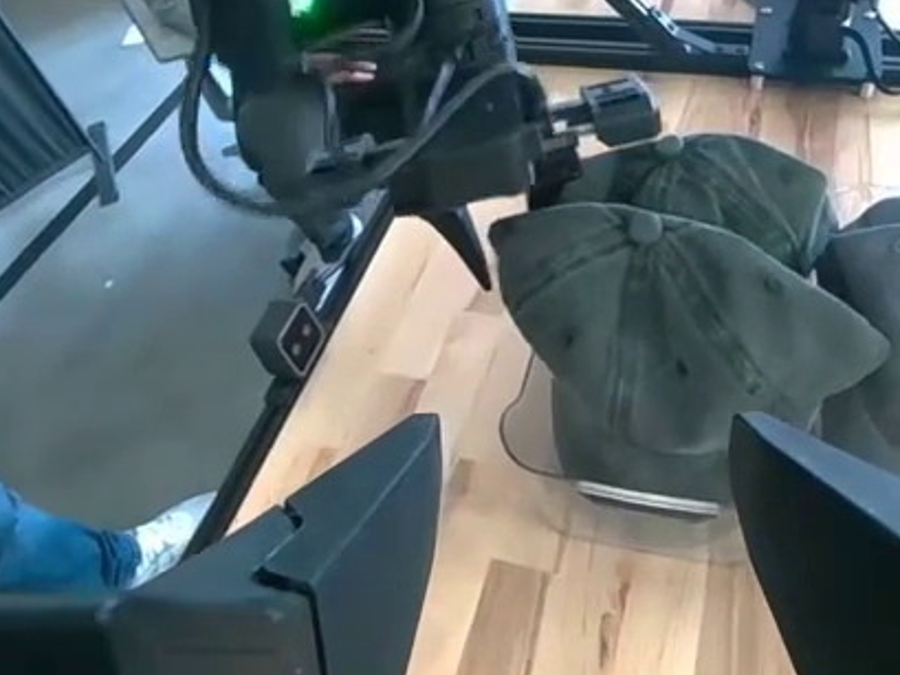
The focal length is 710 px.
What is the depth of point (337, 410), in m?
0.53
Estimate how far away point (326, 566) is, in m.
0.06
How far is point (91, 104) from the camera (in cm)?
255.1
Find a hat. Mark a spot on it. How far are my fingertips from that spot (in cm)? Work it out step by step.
Where the fingertips would meet: at (598, 435), depth ≈ 10.9 cm
Hat: at (681, 330), depth ≈ 32.3 cm
Ahead = object depth - fingertip depth = 32.3 - 10.9 = 21.4 cm
Right of the fingertips ≈ 5.8 cm
Down from the fingertips ≈ -1.1 cm
Straight-line distance = sqrt(ahead^2 + right^2 + down^2) = sqrt(21.4^2 + 5.8^2 + (-1.1)^2) = 22.2 cm
